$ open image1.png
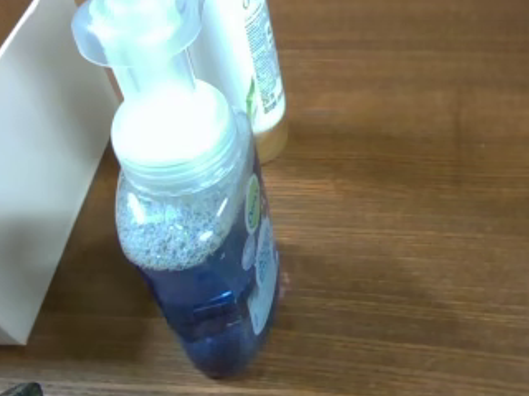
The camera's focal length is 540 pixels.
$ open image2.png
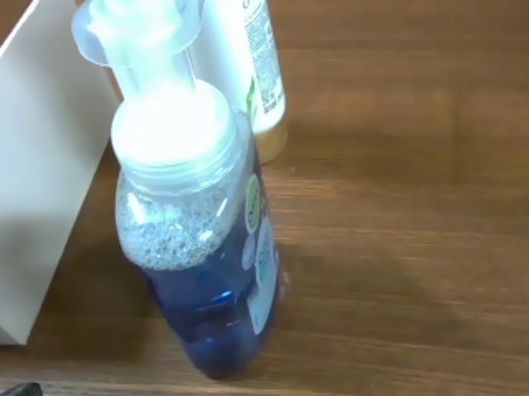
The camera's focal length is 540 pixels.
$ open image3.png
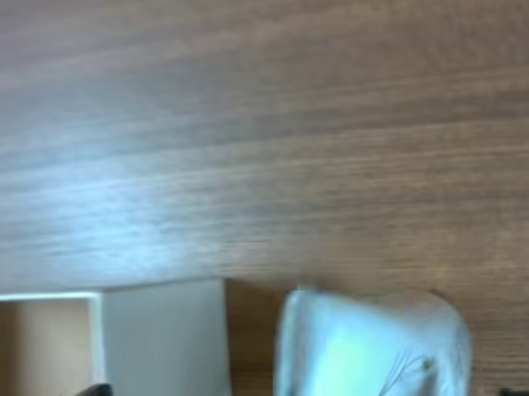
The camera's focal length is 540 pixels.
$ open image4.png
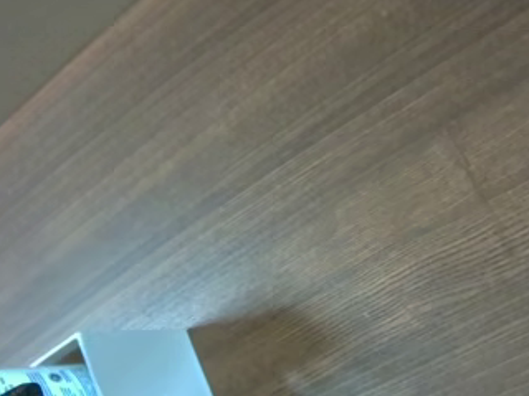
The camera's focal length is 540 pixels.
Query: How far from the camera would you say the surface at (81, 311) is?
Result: 477 mm
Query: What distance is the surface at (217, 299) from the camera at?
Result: 410 mm
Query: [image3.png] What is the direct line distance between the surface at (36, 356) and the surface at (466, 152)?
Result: 267 mm
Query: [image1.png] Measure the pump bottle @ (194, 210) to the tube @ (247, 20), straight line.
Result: 128 mm
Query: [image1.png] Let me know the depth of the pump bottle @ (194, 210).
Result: 178 mm
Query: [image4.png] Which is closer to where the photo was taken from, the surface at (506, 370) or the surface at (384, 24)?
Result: The surface at (506, 370)
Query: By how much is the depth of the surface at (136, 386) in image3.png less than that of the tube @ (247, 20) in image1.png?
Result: 60 mm
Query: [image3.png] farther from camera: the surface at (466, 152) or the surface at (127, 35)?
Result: The surface at (127, 35)
